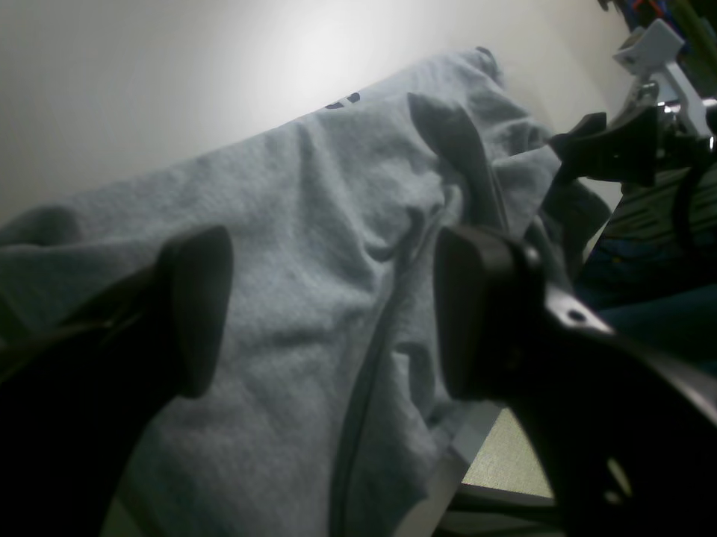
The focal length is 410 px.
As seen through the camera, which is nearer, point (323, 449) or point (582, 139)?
point (323, 449)

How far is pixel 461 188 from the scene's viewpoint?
0.29 meters

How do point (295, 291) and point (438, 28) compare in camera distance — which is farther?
point (438, 28)

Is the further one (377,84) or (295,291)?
(377,84)

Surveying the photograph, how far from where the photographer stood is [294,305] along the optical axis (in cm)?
20.0

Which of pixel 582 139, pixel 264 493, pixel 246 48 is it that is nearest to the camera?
pixel 264 493

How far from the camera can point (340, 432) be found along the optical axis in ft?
0.66

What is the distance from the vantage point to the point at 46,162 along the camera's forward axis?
0.548 feet

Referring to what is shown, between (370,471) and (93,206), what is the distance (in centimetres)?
17.2

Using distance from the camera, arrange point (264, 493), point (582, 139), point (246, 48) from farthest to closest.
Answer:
1. point (582, 139)
2. point (246, 48)
3. point (264, 493)

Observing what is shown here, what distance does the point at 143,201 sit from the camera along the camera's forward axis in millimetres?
177

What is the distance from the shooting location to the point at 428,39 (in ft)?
1.18

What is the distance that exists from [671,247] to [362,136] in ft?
2.76

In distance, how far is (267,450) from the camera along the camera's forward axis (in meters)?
0.18

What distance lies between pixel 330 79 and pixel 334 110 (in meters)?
0.04

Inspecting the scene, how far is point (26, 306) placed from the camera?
141 millimetres

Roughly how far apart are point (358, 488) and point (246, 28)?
0.27m

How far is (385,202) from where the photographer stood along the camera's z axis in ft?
0.81

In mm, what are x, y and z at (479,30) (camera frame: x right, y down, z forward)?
(122, -241, 416)

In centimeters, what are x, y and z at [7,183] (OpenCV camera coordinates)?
(-14.1, -3.4, 15.7)

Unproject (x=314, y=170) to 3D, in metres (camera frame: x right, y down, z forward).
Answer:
(-0.025, -0.055, 0.227)

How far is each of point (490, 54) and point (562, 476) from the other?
0.41 m

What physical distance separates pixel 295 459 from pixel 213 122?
0.18 metres
